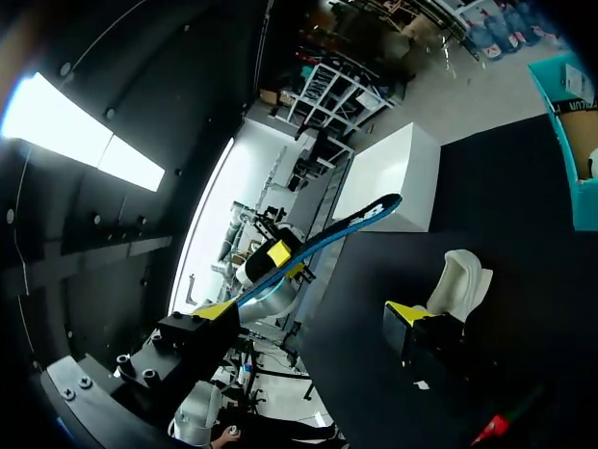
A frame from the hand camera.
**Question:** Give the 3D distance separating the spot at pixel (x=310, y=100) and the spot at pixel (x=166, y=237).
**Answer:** 423.6 cm

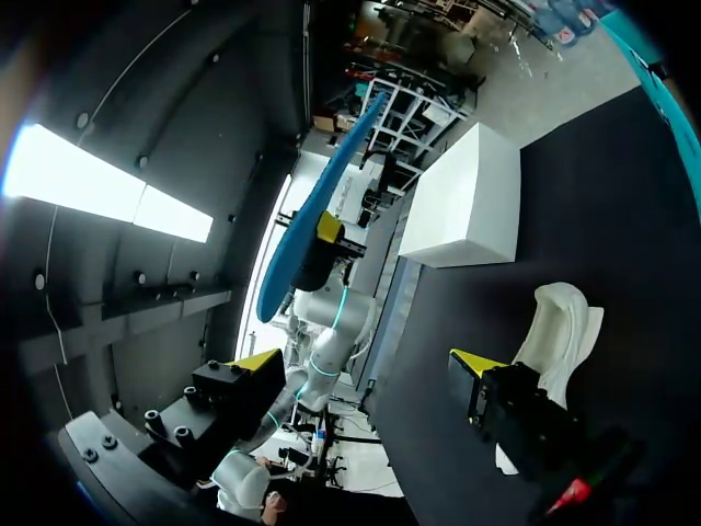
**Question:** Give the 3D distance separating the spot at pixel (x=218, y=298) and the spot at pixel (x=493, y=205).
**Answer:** 461.8 cm

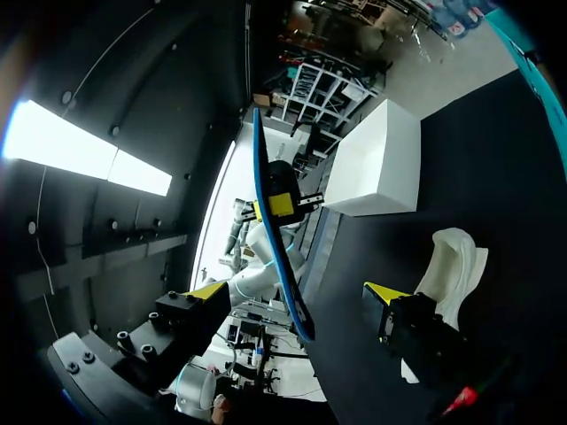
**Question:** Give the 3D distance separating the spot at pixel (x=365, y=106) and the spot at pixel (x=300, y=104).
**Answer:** 188.7 cm

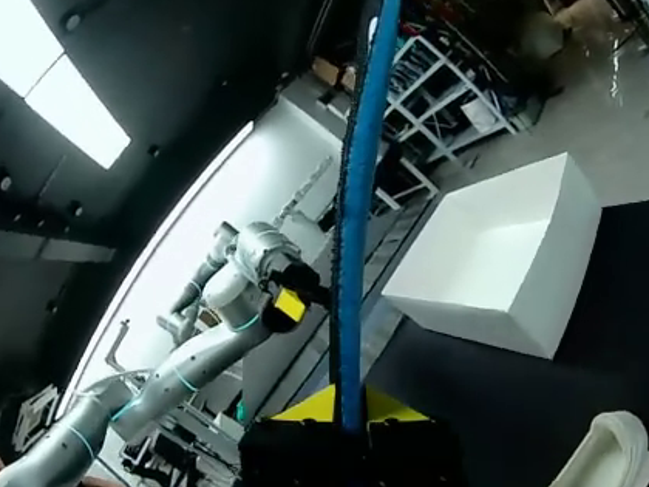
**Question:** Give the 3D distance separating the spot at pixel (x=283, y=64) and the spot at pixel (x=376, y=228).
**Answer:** 396.7 cm

